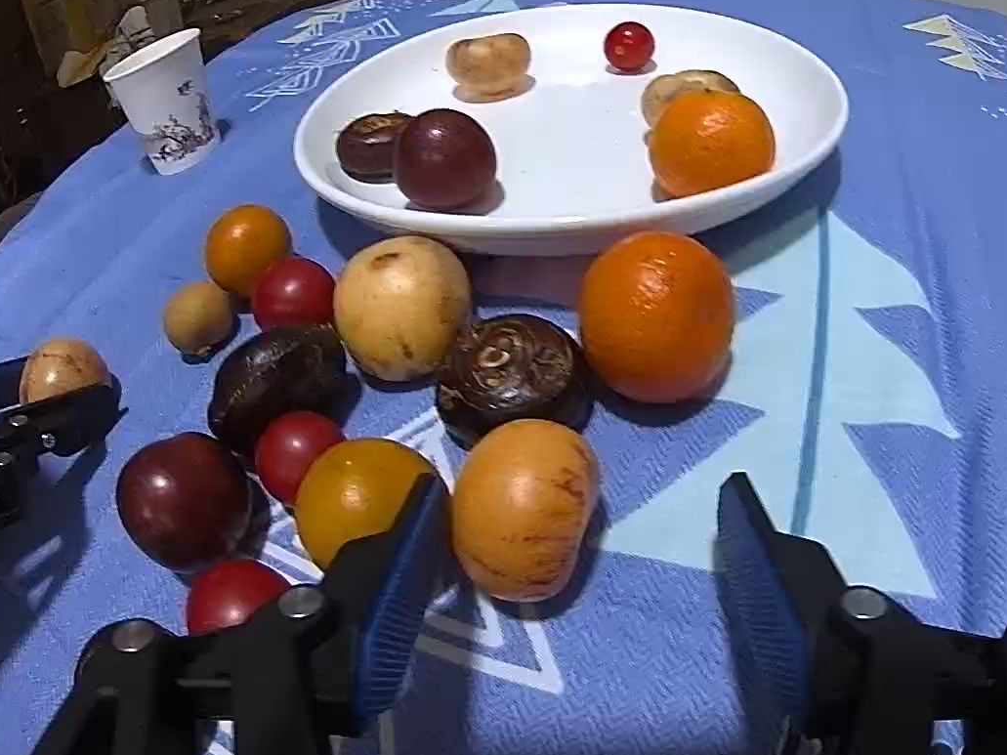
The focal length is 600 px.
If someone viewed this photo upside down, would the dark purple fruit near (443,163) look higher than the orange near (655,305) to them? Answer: no
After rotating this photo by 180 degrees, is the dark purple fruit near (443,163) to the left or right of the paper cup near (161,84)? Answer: left
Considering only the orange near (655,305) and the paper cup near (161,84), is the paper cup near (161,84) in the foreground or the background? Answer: the background
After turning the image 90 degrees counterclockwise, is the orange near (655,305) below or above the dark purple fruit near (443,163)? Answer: above
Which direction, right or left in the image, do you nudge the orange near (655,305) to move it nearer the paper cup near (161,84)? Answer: left
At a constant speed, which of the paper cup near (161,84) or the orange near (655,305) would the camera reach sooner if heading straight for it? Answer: the orange
